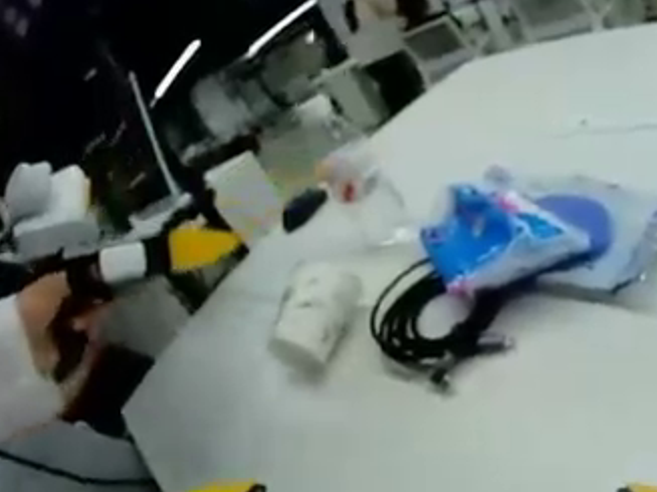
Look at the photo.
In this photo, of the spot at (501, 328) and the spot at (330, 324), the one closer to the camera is the spot at (501, 328).
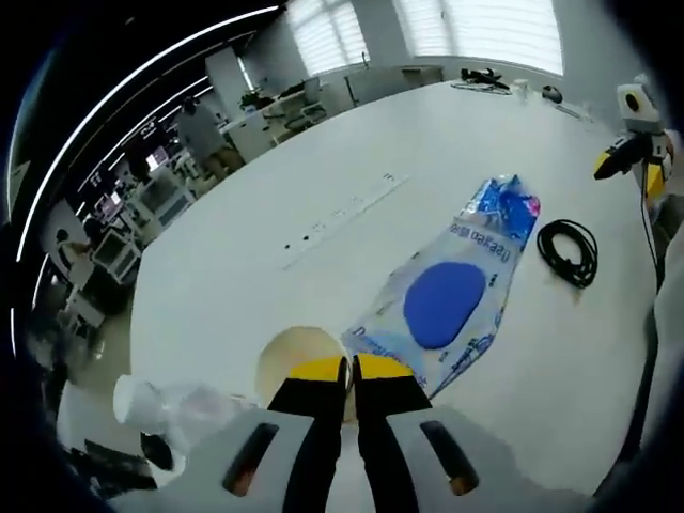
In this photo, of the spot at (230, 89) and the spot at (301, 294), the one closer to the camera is the spot at (301, 294).
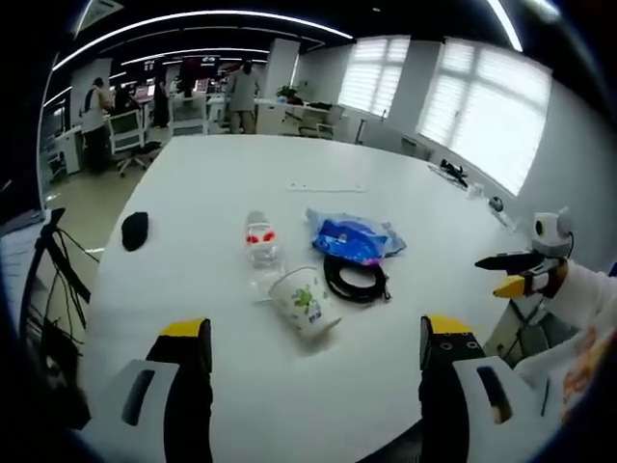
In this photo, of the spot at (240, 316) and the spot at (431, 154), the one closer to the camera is the spot at (240, 316).
